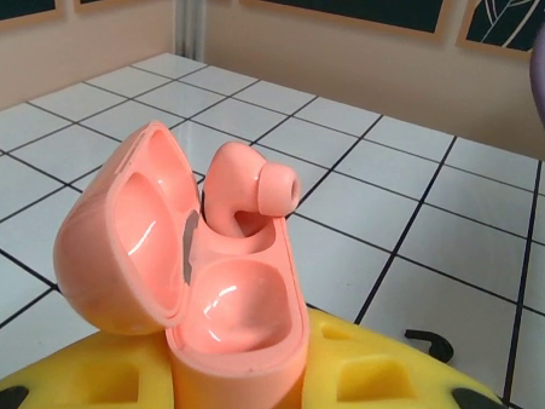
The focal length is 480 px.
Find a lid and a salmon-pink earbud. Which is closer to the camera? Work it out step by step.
Lid: at (111, 214), depth: about 6.3 cm
Salmon-pink earbud: at (243, 183), depth: about 10.0 cm
Depths: 6.3 < 10.0
Closer: lid
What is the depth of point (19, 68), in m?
0.619
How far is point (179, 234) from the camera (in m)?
0.087
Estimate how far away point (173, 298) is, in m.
0.071
